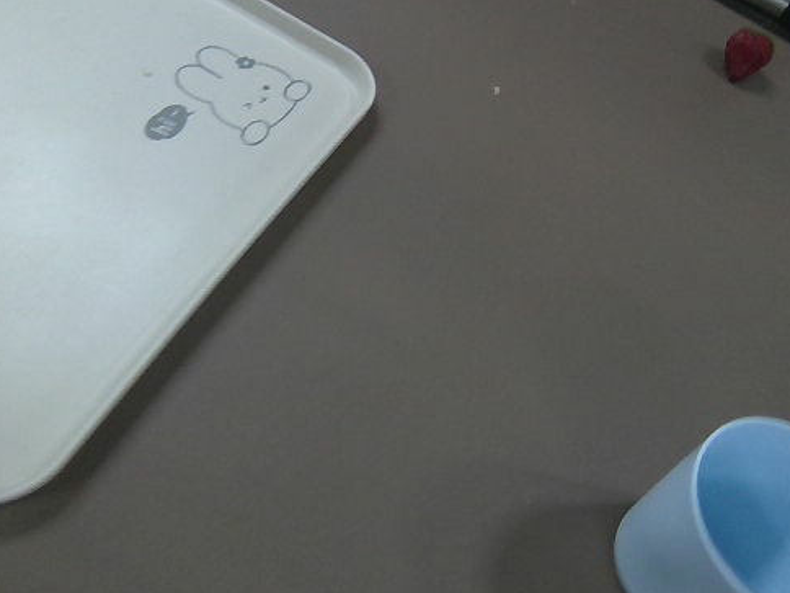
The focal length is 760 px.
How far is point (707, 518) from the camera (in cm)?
33.0
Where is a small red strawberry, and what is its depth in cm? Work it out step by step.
Position in the image: (748, 49)
Edge pixels: (749, 30), (749, 75)
Size in the image = 75 - 30 = 45 px
Real size ≈ 3.1 cm
Depth = focal length · real size / size in the image = 760 · 3.1 / 45 = 52.4 cm
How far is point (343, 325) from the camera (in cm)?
35.7
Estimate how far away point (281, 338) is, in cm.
34.5
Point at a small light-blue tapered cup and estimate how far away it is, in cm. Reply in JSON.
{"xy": [759, 539], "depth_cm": 31.8}
